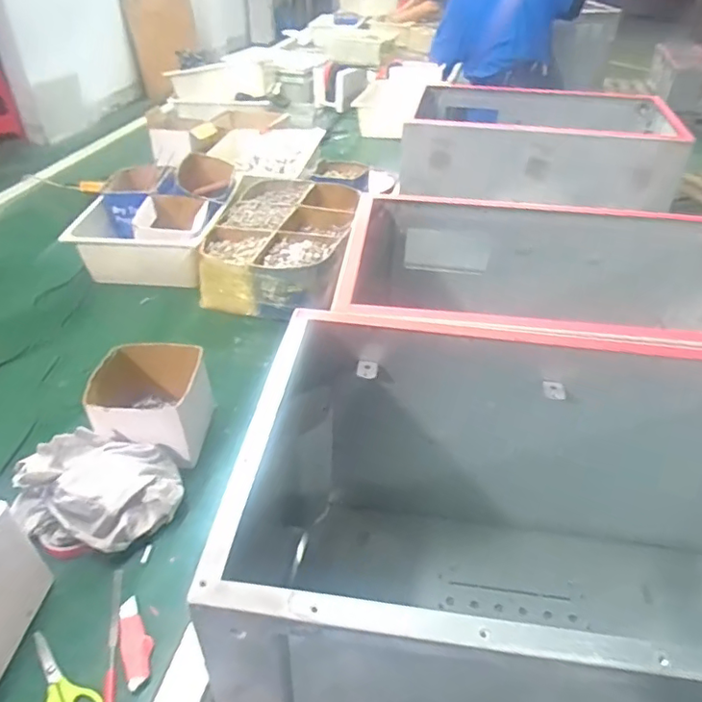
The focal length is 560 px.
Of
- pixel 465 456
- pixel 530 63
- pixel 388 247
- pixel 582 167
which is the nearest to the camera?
pixel 465 456

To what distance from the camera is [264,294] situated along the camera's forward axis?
3.442 feet

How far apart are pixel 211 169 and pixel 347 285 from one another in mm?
844

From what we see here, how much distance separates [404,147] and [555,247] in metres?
0.43

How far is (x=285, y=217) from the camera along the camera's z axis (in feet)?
3.86

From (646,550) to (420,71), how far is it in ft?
6.35

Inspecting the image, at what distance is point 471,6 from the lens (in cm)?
214.0

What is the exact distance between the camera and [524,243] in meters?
0.82

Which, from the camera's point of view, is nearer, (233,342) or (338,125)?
(233,342)

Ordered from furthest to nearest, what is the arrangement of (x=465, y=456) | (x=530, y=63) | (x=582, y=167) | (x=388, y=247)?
(x=530, y=63), (x=582, y=167), (x=388, y=247), (x=465, y=456)

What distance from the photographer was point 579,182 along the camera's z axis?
1.08 metres

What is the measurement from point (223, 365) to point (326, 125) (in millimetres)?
1339

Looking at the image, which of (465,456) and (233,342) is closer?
(465,456)

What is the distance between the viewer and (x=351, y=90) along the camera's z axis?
2.21 m

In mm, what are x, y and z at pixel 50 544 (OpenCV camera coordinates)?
(-373, 241, 691)

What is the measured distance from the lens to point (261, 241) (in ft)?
3.64

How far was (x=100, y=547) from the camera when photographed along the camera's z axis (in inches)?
26.21

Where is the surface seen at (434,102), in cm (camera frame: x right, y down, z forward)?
(20.3, -60.8, 136.1)

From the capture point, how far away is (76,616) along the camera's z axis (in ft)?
2.04

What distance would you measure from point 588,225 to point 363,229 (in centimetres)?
34.4

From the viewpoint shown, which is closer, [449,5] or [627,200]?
[627,200]

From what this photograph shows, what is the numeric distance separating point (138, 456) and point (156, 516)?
0.262ft

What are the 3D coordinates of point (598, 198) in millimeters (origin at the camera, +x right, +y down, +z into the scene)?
(481, -296, 1082)
